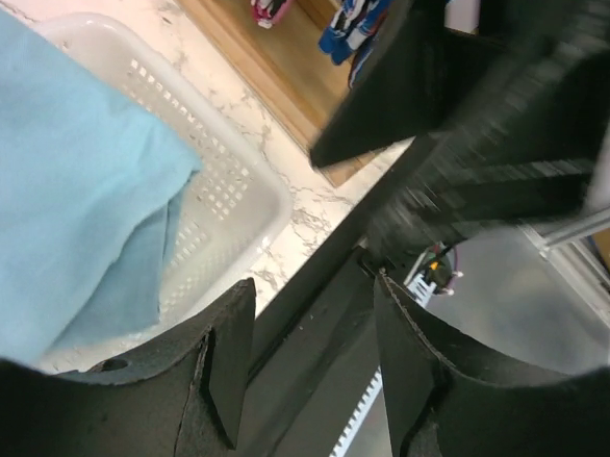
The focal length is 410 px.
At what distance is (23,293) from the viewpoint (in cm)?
29.8

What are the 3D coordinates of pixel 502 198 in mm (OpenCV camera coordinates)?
(68, -10, 139)

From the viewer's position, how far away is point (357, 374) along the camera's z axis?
1.538ft

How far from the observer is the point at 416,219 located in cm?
13.8

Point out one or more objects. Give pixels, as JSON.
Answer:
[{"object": "clear plastic tray", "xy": [229, 195]}]

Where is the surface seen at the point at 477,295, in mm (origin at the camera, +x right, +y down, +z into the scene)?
(272, 105, 631)

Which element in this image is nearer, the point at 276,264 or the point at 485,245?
the point at 276,264

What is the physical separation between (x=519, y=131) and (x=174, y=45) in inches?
20.78

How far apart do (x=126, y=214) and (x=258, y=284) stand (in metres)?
0.17

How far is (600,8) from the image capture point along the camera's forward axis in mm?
109

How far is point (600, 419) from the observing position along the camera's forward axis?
0.04 metres

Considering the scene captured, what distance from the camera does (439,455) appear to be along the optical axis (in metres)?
0.07

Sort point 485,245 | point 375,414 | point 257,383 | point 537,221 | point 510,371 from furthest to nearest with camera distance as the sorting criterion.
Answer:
1. point 485,245
2. point 375,414
3. point 257,383
4. point 537,221
5. point 510,371

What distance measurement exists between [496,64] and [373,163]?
461 millimetres

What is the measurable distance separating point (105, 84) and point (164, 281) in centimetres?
18.5

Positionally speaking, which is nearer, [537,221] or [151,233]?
[537,221]

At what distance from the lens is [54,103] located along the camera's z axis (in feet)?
1.01

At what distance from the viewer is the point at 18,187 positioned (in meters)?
0.30
